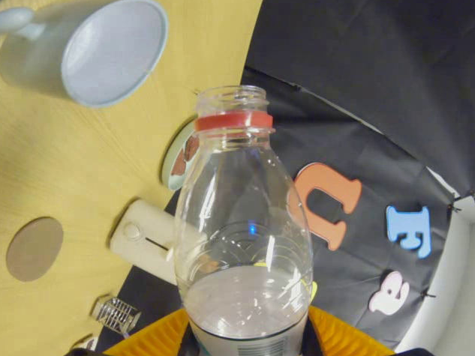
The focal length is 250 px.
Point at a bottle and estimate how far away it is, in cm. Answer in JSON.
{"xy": [244, 244], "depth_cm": 9.0}
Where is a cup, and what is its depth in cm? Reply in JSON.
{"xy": [94, 70], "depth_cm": 9.8}
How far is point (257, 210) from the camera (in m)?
0.091
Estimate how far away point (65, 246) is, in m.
0.315
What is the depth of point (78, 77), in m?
0.091
